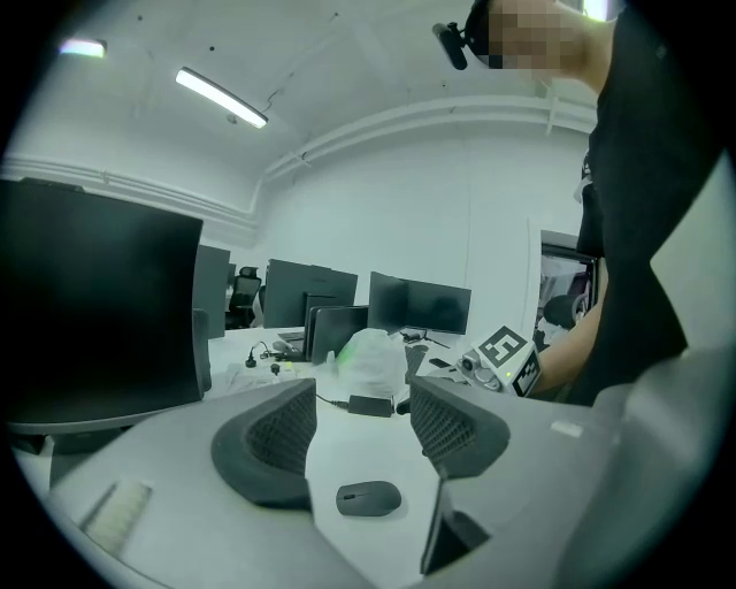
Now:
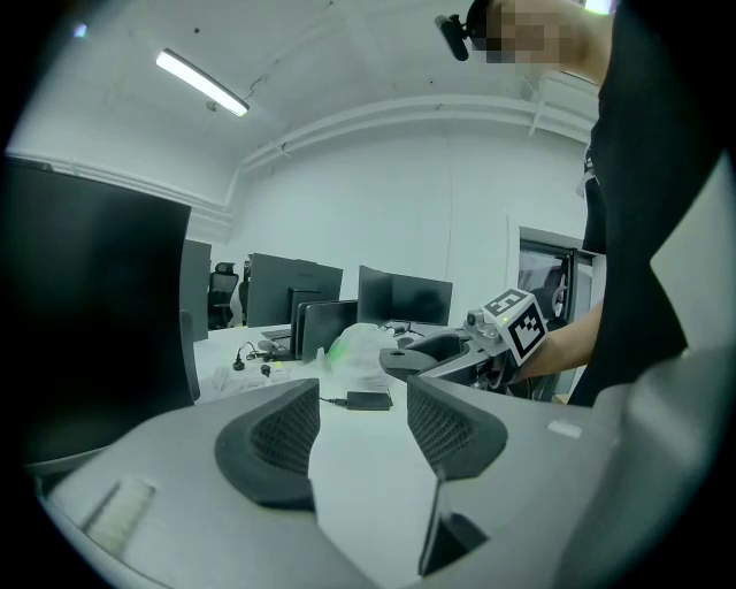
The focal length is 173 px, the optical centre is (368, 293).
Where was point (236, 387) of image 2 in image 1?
[245, 383]
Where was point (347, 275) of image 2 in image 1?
[361, 281]
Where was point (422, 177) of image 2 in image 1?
[439, 182]
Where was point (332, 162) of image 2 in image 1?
[351, 170]
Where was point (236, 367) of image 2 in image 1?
[248, 364]
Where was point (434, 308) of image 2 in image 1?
[452, 316]
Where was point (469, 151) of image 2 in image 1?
[486, 153]
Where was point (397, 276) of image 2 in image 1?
[412, 282]
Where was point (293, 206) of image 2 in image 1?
[314, 213]
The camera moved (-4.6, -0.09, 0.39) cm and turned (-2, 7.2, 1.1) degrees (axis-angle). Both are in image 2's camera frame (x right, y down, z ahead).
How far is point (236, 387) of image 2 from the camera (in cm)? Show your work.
Match in image 1: (245, 383)
Lens distortion: too large to triangulate
Estimated depth ~ 39.4 cm
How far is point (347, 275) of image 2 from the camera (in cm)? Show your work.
Match in image 1: (361, 281)
Lens distortion: small
With the camera's turn undone = (361, 281) rotated by (2, -7.2, -1.1) degrees = (339, 275)
Shift in x = 339 - 347 = -8 px, too small to triangulate
Estimated depth ~ 177.7 cm
